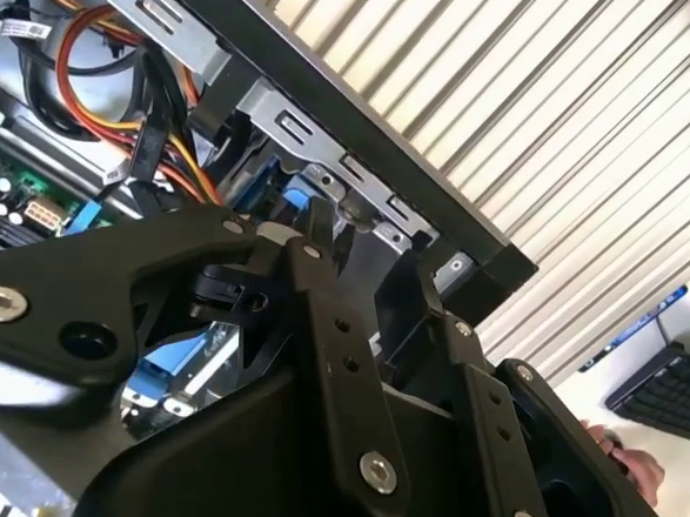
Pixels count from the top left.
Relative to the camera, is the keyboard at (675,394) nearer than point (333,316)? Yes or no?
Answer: No.
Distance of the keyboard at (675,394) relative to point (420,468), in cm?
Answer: About 71.9 centimetres.
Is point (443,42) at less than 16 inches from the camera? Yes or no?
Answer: Yes.
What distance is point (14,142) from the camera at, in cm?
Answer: About 28.8 centimetres.
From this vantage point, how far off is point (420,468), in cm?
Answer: About 7.6 centimetres.
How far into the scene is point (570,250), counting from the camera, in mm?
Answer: About 394 millimetres.
